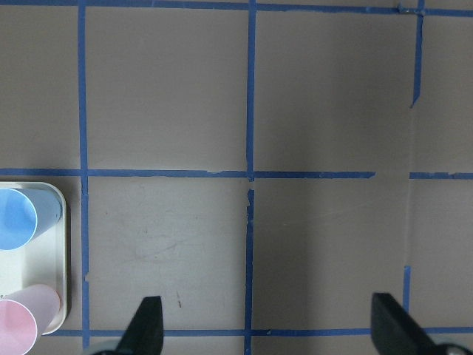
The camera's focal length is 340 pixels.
Prompt: From the jaws, how far left or right is the cup @ x=37, y=218?
(A) left 10.1 inches (B) right 10.1 inches
Response: A

Prompt: How much more must the gripper move forward for its fingers to be level with the cup @ x=37, y=218?
(A) 9.8 inches (B) 5.1 inches
Response: A

